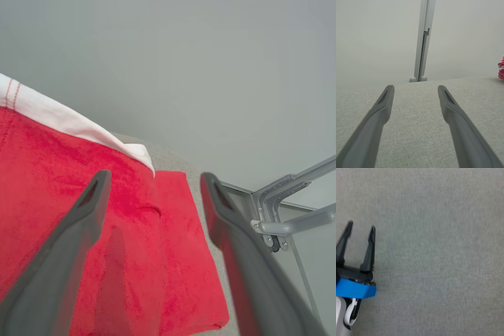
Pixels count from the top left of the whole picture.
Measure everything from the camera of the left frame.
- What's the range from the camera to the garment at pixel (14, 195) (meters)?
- 0.131 m
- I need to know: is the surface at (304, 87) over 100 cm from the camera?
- nope
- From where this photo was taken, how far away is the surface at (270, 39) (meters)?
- 0.442 m
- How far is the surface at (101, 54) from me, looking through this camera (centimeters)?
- 43.2 cm
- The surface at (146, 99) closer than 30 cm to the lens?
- nope
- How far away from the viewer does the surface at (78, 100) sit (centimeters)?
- 51.2 cm
